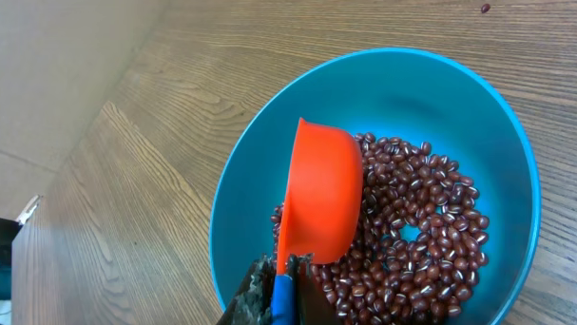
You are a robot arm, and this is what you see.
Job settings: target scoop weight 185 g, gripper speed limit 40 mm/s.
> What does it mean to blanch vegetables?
Boil briefly, then cool in ice water
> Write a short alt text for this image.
A red-orange scoop above dark beans in a blue bowl.
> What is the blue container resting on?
A wood-grain surface
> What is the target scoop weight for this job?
The target scoop weight is 185 g.
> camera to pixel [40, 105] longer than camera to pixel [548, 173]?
yes
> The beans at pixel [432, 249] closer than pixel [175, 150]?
yes
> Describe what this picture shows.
A red-orange scoop held by a gripper is over a round blue container with small dark brown beans in it, on a wood-grain surface.
